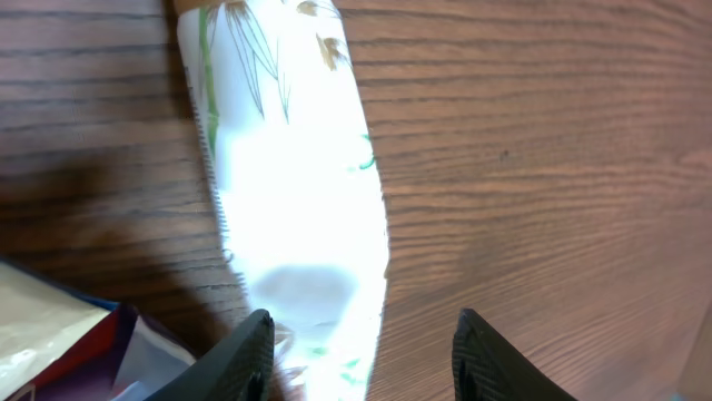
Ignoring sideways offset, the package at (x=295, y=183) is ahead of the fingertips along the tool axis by 0.037 m.
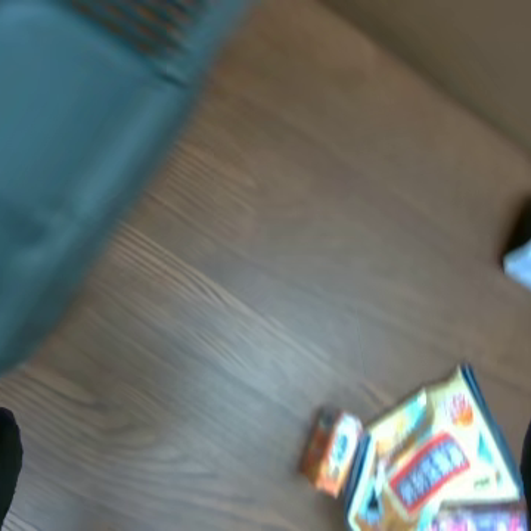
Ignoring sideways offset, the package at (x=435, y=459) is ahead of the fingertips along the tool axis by 0.272 m.
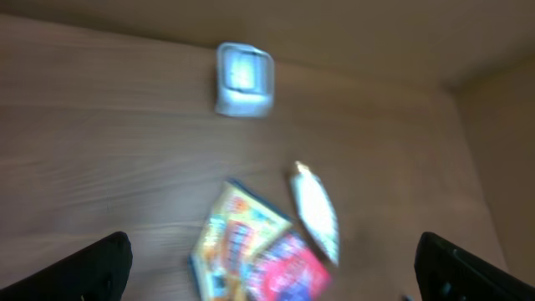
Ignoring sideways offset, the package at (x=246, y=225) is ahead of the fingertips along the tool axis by 0.299 m.
